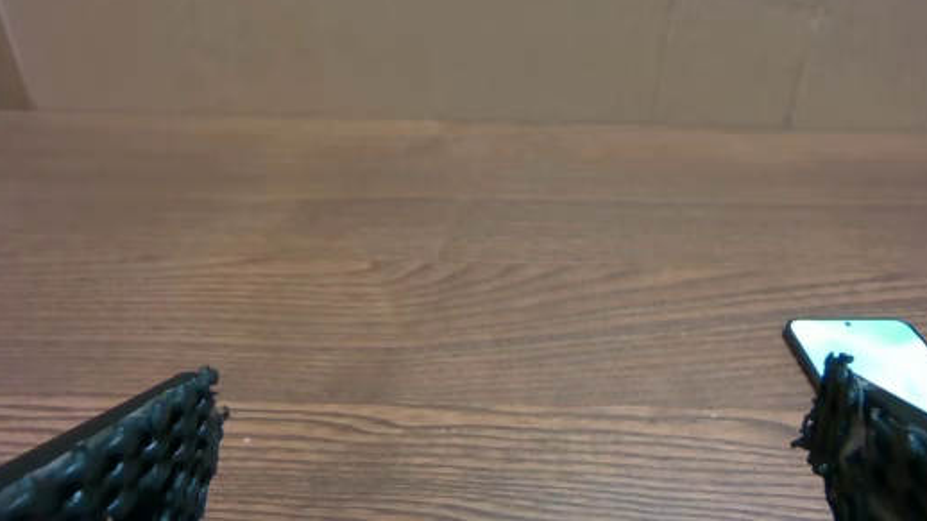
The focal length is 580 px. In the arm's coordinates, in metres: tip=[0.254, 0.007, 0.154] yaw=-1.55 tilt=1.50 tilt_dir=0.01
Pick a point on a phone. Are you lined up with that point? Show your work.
Phone: at (899, 362)
Where the gripper would land, going straight down: below the image
Offset right in the image ≈ 0.228 m
Offset up in the image ≈ 0.163 m
Image right, in the arm's axes = (cos(yaw), sin(yaw)) = (cos(-1.55), sin(-1.55)) = (0.021, -1.000)
Image up, in the arm's axes = (-sin(yaw), cos(yaw)) = (1.000, 0.021)
Move = offset right · image right + offset up · image up = 0.228 · (0.021, -1.000) + 0.163 · (1.000, 0.021) = (0.168, -0.225) m
New position = tip + move = (0.254, 0.007) + (0.168, -0.225) = (0.422, -0.218) m
Length of the move = √(0.168² + (-0.225)²) = 0.281 m
Lined up (within 0.02 m)? 0.281 ≥ 0.02, so no
